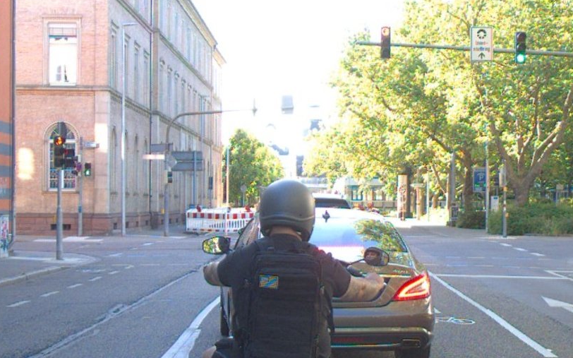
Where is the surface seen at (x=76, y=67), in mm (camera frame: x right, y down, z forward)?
(-8906, -4504, 49052)

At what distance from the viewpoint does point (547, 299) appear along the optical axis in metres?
18.4

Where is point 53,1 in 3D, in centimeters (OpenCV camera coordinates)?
(-981, -714, 4882)

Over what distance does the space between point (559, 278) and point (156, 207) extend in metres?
39.2

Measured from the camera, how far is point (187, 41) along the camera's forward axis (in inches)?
2958

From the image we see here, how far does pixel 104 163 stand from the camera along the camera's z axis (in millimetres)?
48561

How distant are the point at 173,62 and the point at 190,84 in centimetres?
781

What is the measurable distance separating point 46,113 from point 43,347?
37.1 metres

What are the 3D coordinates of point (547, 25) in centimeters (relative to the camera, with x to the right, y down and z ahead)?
(1131, -632, 4897)

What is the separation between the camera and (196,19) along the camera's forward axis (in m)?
78.3

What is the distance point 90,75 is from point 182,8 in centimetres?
2393

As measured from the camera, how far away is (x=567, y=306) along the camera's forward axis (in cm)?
1707

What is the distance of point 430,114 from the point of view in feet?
228

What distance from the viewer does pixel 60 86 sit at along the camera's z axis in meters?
48.9

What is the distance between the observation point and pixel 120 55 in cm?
5173

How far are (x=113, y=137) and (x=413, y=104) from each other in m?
25.1

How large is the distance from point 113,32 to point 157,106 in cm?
1088

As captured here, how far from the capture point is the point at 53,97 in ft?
160

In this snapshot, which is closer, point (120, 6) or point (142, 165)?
point (120, 6)
